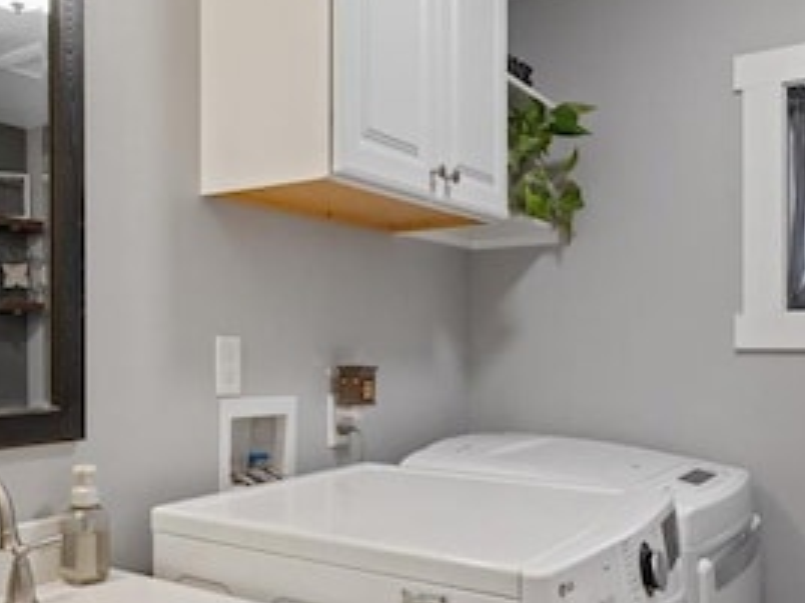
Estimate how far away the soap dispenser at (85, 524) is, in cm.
143.1
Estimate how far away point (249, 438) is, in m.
1.927
